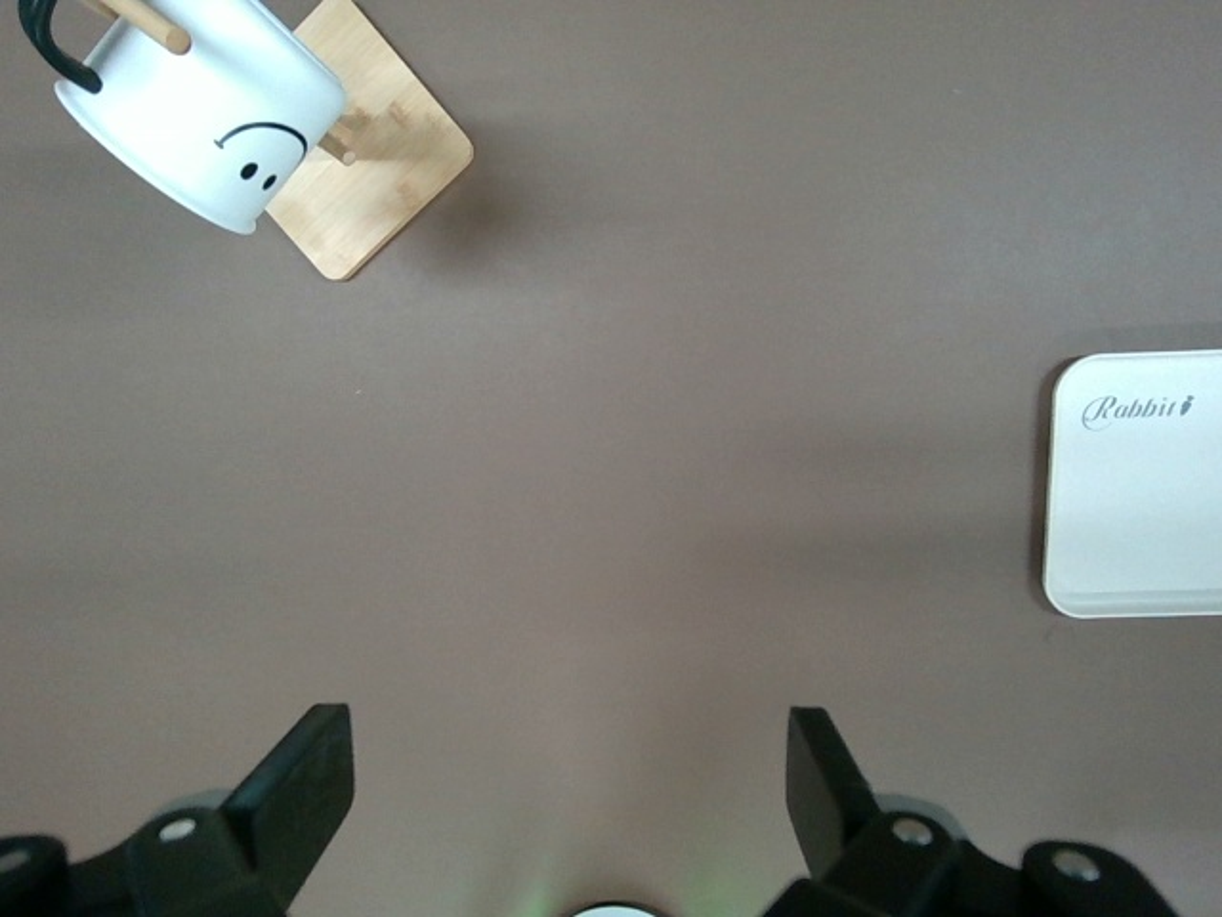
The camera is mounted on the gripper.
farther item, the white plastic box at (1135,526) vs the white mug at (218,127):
the white plastic box
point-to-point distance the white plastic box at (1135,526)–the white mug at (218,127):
693mm
